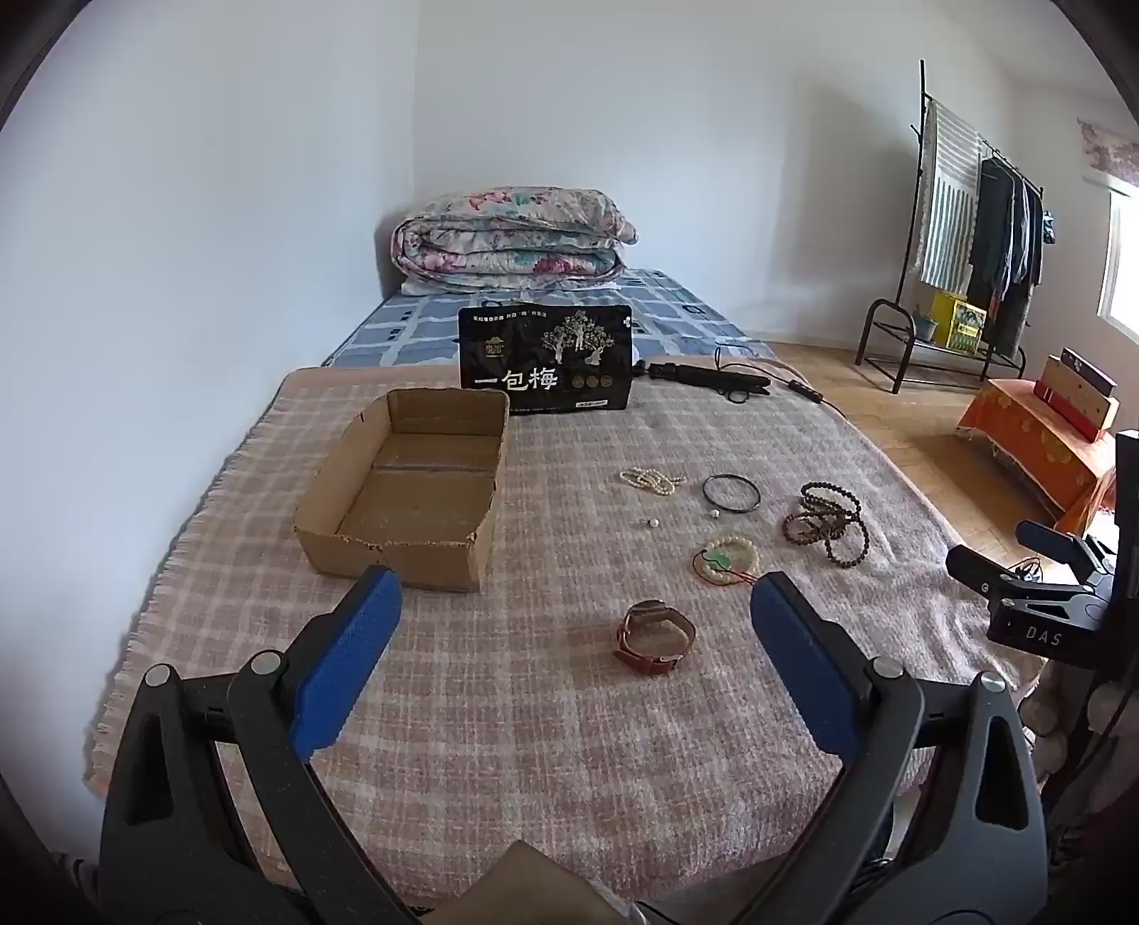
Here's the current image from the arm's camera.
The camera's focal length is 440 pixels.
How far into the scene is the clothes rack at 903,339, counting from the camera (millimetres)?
1542 millimetres
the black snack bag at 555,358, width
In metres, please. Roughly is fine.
0.14 metres
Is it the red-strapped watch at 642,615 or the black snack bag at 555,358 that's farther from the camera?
the black snack bag
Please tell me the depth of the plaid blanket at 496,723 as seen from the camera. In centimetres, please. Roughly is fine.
26 centimetres
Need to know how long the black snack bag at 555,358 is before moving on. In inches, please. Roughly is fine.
9 inches
